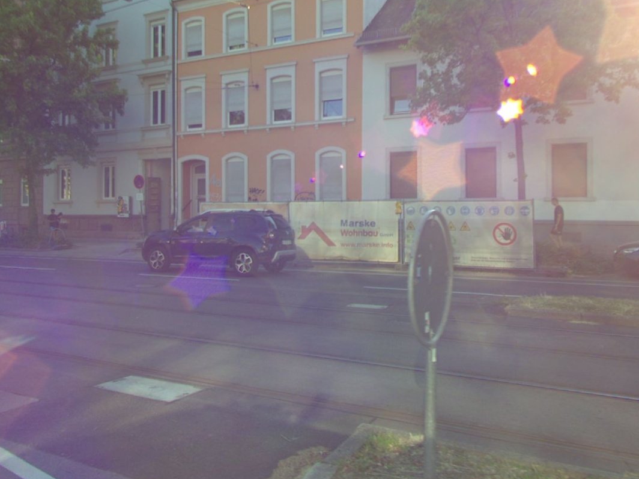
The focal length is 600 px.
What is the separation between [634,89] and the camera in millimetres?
20245

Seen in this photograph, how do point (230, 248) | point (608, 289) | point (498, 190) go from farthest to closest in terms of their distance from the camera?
point (498, 190) → point (230, 248) → point (608, 289)

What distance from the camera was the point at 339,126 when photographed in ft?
79.8

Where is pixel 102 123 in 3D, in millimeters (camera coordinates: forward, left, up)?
(24094, 9109, 4705)

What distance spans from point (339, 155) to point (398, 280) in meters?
11.0

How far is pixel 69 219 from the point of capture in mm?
30514

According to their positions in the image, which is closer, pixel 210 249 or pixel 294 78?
pixel 210 249

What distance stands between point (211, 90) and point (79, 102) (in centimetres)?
627

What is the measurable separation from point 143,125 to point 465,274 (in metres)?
18.3

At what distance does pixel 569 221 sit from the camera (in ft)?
67.4

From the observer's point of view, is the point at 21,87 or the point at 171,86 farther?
the point at 171,86

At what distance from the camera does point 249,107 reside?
85.0 feet

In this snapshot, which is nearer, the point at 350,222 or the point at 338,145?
the point at 350,222

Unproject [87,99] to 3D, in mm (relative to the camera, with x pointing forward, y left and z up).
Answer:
(23941, 9740, 5707)

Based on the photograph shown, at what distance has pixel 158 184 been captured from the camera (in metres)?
29.4

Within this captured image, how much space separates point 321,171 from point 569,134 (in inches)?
360

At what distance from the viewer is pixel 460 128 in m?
22.4

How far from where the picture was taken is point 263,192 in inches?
1017

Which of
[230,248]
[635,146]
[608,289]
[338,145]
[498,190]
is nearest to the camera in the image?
[608,289]

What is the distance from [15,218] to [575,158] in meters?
28.1

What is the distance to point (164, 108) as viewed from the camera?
1094 inches

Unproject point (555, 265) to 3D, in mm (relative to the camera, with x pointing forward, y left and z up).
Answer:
(16710, -6139, -634)

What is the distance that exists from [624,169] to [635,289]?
895cm
